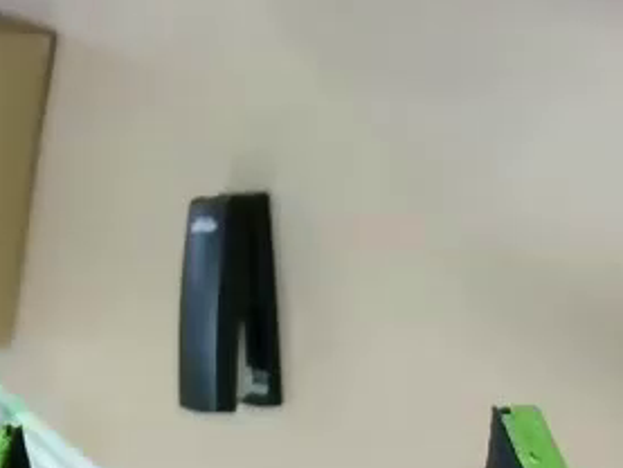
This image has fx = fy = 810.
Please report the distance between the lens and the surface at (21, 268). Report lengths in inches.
approximately 22 in
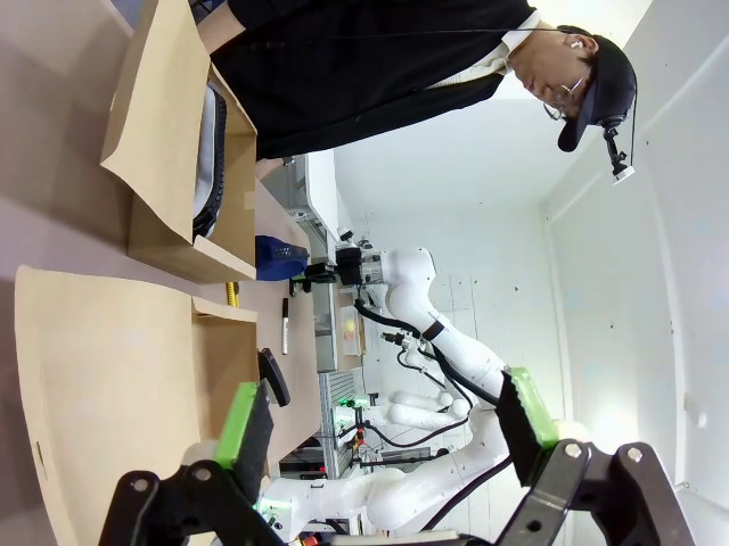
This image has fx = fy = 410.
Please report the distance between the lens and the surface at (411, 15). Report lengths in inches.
approximately 24 in
